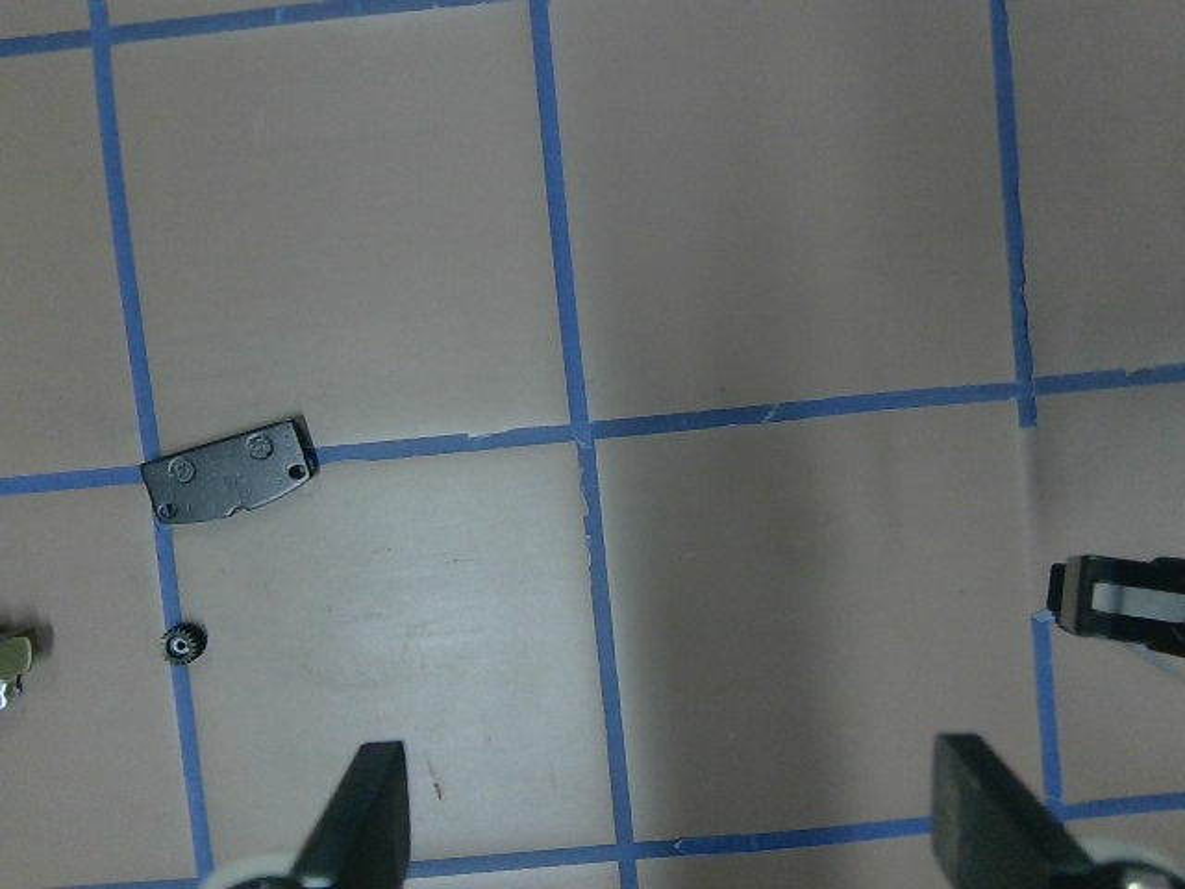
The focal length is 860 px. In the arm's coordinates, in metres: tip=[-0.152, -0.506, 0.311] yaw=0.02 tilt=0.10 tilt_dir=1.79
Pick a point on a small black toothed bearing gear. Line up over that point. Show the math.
Small black toothed bearing gear: at (182, 643)
Going straight down, the gripper lands at: (636, 541)
Offset right in the picture ≈ -0.254 m
Offset up in the picture ≈ -0.052 m
Picture right, in the arm's axes = (cos(yaw), sin(yaw)) = (cos(0.02), sin(0.02)) = (1.000, 0.020)
Picture up, in the arm's axes = (-sin(yaw), cos(yaw)) = (-0.020, 1.000)
Move = offset right * picture right + offset up * picture up = -0.254 * (1.000, 0.020) + (-0.052) * (-0.020, 1.000) = (-0.253, -0.057) m
Target = tip + move = (-0.152, -0.506) + (-0.253, -0.057) = (-0.405, -0.563) m
Length of the move = sqrt((-0.253)^2 + (-0.057)^2) = 0.259 m
Lined up before the move (within 0.02 m)? 0.259 >= 0.02, so no
